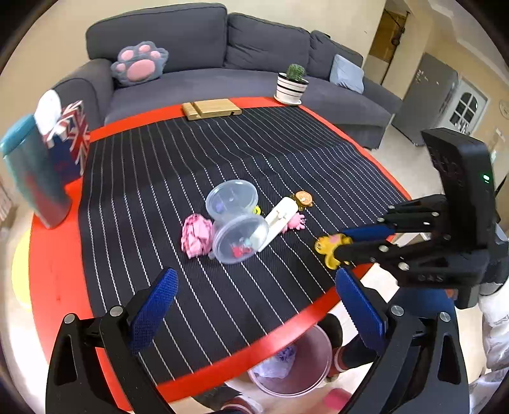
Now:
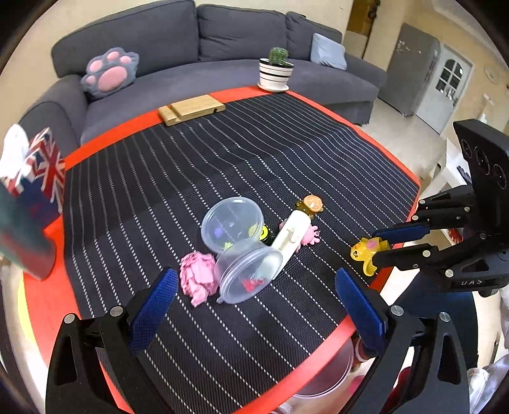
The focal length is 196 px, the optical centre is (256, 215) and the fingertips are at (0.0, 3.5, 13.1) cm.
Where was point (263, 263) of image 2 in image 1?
[252, 233]
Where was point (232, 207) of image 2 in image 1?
[234, 188]
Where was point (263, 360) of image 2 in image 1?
[239, 322]
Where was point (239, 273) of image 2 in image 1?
[230, 230]
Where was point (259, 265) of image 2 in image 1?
[249, 235]
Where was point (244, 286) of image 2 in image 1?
[233, 251]
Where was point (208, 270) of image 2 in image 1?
[206, 229]
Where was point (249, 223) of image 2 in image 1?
[245, 203]
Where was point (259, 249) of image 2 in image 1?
[250, 214]
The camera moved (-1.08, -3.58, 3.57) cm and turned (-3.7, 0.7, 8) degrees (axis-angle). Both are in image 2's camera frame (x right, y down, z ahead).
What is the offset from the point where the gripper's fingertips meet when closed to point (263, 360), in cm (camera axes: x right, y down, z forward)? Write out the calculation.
Same point in image 1: (239, 322)
Lens distortion: too large to triangulate
Estimated depth ~ 13.6 cm
Right of the camera ~ 0.6 cm
Down from the camera ~ 12.6 cm
From the fingertips = (right, down, depth) - fingertips = (0.6, 12.6, 13.6) - (0.0, 3.5, 13.1) = (0.6, 9.1, 0.5) cm
Between the fingers? no
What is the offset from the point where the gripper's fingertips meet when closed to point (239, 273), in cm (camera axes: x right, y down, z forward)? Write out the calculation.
Same point in image 1: (230, 230)
Lens distortion: small
With the camera's turn undone = (230, 230) rotated by (3.7, -0.7, -8) degrees = (229, 221)
Parallax in y = 221 - 273 = -52 px
Pixels from centre = 221 - 215 = 6 px
Depth = (focal length * move down - pixels from centre * move ahead) / parallax = (196 * (-3.58) - 6 * 3.57) / (-52) = (-701.68 - 21.42) / (-52) = -723.1 / (-52) = 13.9 cm
Right of the camera = (x - centre x) * depth / focal length = (239 - 256) * 13.9 / 196 = -1.2 cm
Down from the camera = (y - centre y) * depth / focal length = (273 - 215) * 13.9 / 196 = 4.1 cm
From the fingertips = (right, down, depth) - fingertips = (-1.2, 4.1, 13.9) - (0.0, 3.5, 13.1) = (-1.2, 0.6, 0.8) cm
Between the fingers? maybe
